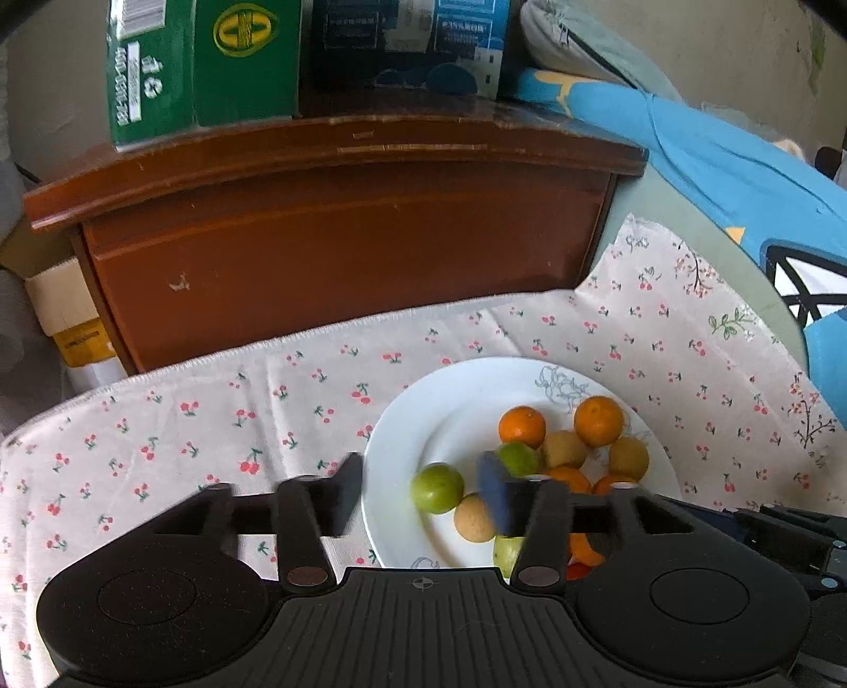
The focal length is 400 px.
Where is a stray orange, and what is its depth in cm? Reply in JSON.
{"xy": [522, 424], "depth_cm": 22.9}
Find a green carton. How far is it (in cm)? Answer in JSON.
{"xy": [186, 65], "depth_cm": 13.3}
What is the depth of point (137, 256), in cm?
19.9
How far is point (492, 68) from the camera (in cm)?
36.3
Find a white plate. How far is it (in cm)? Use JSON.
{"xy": [445, 419], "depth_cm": 25.1}
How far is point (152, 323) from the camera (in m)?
0.235
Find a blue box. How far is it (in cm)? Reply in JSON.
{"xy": [445, 46], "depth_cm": 34.8}
